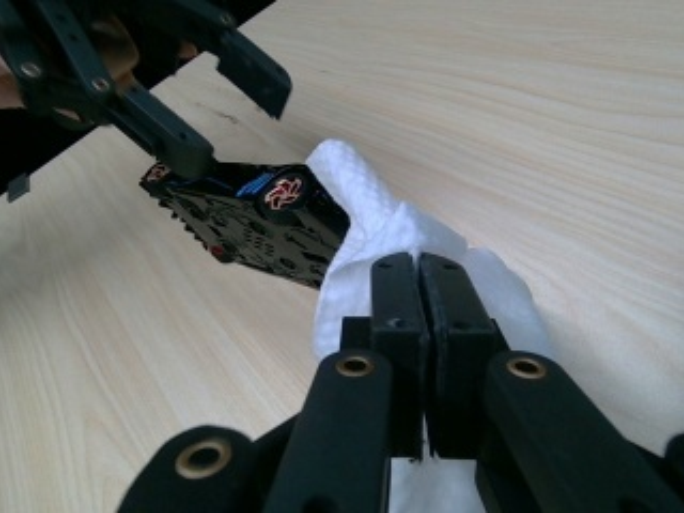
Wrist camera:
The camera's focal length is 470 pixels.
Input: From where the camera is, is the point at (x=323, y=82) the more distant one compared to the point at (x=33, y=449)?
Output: Yes
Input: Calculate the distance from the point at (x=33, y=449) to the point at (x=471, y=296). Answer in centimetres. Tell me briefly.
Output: They're about 25.1 cm apart.
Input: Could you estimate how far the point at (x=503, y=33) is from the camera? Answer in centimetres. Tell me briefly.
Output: It's about 32.4 cm away.
